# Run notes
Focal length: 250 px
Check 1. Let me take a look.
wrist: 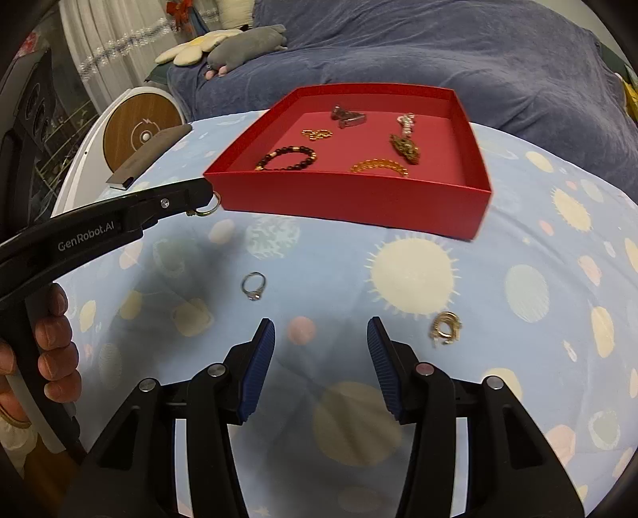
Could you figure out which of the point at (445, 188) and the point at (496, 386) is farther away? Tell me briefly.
Probably the point at (445, 188).
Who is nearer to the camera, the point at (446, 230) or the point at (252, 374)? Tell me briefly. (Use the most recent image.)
The point at (252, 374).
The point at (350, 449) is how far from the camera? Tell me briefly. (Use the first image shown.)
Close to 10.6cm.
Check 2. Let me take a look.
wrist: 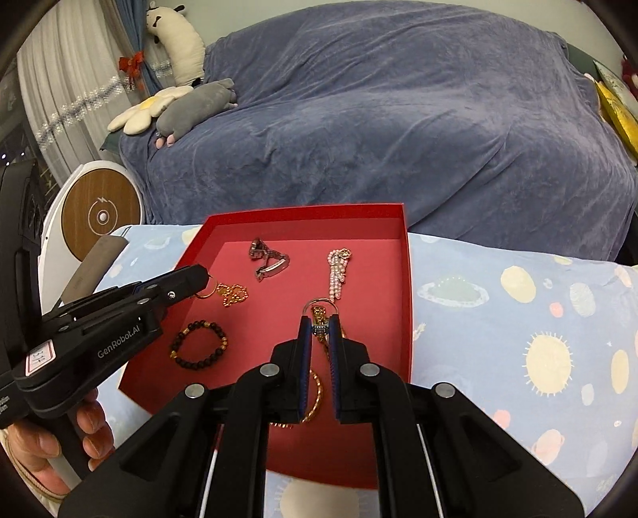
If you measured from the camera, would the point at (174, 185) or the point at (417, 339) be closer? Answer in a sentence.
The point at (417, 339) is closer.
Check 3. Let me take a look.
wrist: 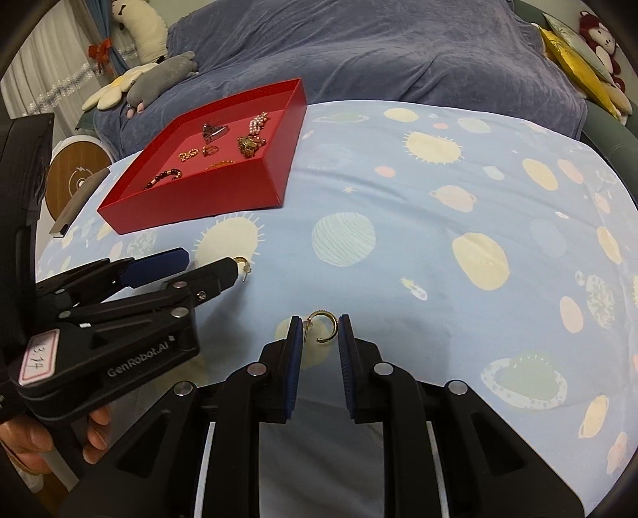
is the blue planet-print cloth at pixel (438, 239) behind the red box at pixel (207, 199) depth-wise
No.
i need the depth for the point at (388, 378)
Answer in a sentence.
I'd estimate 7.1cm.
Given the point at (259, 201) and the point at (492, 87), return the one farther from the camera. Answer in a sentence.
The point at (492, 87) sits farther back.
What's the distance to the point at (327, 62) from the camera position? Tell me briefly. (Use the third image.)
Approximately 58.3cm.
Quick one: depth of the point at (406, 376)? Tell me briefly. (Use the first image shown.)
Around 7.2cm.
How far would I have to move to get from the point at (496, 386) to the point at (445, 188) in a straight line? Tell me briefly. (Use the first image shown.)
Roughly 12.1cm in a straight line.
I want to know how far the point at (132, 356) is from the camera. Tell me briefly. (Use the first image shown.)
Roughly 16.0cm.
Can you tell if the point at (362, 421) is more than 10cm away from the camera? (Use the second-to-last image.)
No.
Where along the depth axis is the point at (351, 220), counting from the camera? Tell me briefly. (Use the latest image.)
Around 18.3cm.
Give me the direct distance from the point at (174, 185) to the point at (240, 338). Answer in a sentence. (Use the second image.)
My estimate is 93.7cm.
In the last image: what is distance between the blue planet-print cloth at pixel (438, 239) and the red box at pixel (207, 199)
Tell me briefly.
Straight line: 19.0cm.
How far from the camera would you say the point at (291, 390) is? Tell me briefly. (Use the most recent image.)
Approximately 7.7cm.
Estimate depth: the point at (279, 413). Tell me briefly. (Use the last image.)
Roughly 6.5cm.
